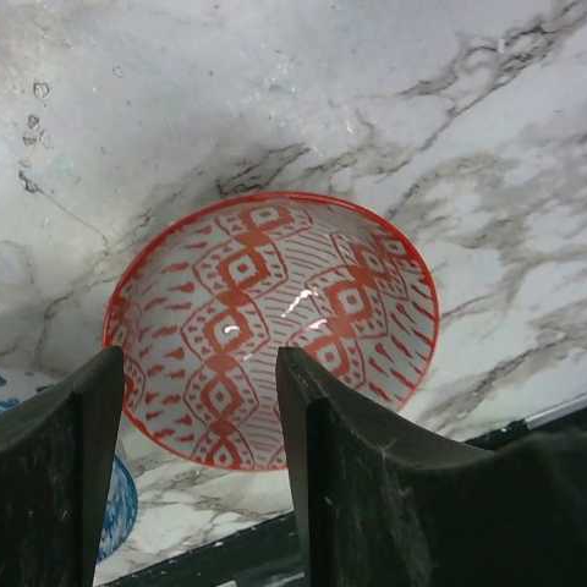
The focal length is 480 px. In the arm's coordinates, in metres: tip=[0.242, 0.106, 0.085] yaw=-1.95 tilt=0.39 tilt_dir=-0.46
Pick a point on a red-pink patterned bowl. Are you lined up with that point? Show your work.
Red-pink patterned bowl: at (257, 274)
Going straight down, the gripper lands at: (198, 273)
Offset right in the picture ≈ 0.026 m
Offset up in the picture ≈ -0.004 m
Picture right, in the arm's axes = (cos(yaw), sin(yaw)) = (cos(-1.95), sin(-1.95)) = (-0.370, -0.929)
Picture up, in the arm's axes = (-sin(yaw), cos(yaw)) = (0.929, -0.370)
Move = offset right · picture right + offset up · picture up = 0.026 · (-0.370, -0.929) + (-0.004) · (0.929, -0.370) = (-0.013, -0.023) m
New position = tip + move = (0.242, 0.106) + (-0.013, -0.023) = (0.229, 0.083) m
Length of the move = √((-0.013)² + (-0.023)²) = 0.026 m
Lined up (within 0.02 m)? 0.026 ≥ 0.02, so no
